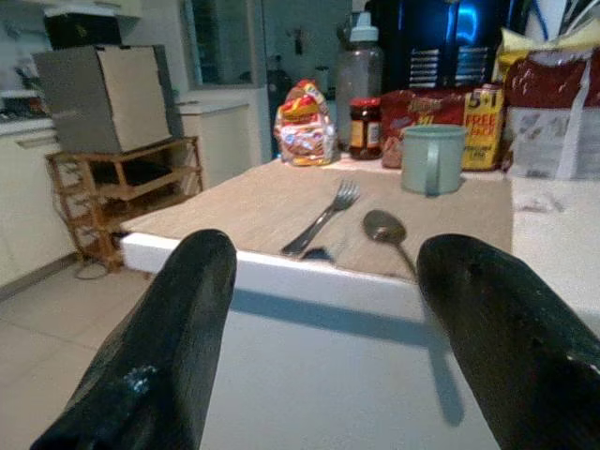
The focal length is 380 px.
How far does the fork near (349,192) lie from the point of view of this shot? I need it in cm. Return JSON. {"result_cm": 48.9}
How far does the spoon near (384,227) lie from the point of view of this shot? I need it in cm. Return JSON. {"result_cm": 39.0}
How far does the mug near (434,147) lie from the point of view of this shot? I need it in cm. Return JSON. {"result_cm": 47.3}
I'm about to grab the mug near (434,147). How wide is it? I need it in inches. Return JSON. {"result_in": 2.9}
